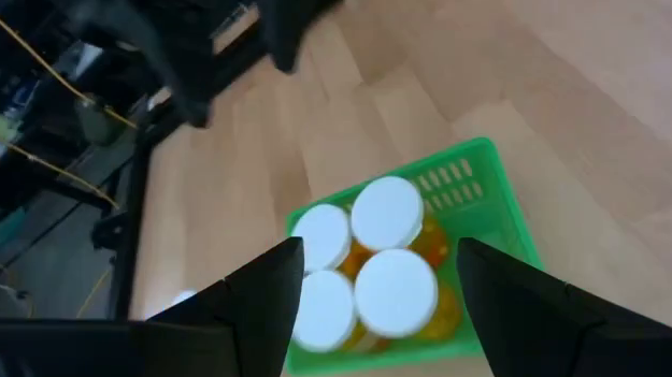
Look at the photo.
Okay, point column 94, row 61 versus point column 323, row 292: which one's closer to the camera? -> point column 323, row 292
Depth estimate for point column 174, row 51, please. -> about 18.4 cm
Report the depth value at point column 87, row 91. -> about 159.9 cm
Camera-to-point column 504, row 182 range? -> about 18.5 cm
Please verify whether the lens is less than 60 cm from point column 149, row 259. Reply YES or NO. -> YES
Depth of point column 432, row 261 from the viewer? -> about 23.7 cm
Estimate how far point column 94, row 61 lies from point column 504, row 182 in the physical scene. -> about 186.6 cm
